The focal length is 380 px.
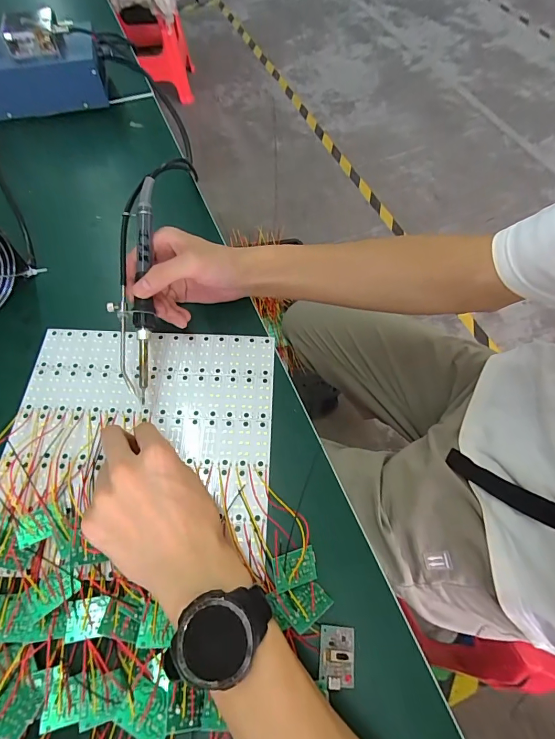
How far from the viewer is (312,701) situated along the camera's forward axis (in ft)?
0.72

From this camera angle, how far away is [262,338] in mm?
403

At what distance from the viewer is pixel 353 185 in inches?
66.95

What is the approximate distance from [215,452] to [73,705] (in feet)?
0.63

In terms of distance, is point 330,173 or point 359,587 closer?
point 359,587

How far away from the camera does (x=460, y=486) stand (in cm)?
42.9

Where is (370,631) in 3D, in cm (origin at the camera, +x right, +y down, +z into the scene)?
(7.0, 19.8, 29.1)

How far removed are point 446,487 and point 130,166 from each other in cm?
57.8

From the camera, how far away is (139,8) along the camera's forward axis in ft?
5.18

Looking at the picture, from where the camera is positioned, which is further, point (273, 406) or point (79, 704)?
point (273, 406)

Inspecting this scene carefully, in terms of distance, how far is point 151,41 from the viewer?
1787 mm

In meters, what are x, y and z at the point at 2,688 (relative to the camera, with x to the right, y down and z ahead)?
(-0.180, 0.209, 0.252)

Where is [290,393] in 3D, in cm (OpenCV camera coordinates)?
(1.3, 2.4, 38.1)

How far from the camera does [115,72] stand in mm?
609

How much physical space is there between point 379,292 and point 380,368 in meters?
0.22

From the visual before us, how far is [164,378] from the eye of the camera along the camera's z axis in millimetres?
383

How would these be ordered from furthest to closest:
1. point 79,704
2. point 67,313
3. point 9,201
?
1. point 9,201
2. point 67,313
3. point 79,704

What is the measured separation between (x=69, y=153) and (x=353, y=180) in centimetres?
144.8

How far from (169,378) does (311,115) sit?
6.786 ft

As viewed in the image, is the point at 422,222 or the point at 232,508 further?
the point at 422,222

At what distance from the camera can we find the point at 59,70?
0.53m

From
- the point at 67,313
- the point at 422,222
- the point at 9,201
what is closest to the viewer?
the point at 67,313

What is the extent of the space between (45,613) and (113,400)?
0.17 metres
